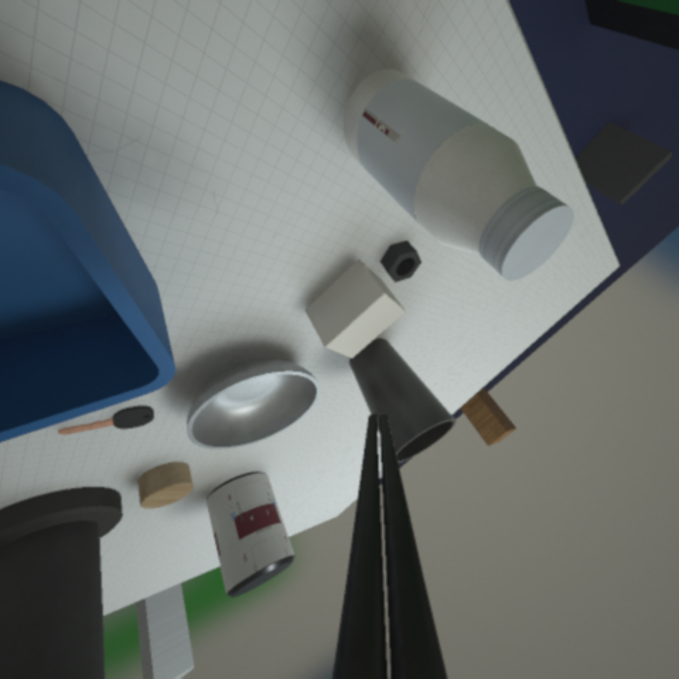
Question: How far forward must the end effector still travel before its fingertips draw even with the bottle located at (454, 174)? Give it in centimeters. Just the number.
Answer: 5.2

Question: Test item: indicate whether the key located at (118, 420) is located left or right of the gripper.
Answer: left

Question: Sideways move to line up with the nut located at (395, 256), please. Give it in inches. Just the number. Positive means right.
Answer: 0.7

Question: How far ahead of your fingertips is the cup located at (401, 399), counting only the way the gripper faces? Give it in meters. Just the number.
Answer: 0.101

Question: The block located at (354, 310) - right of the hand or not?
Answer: no

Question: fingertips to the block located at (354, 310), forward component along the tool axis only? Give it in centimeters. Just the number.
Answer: 10.8

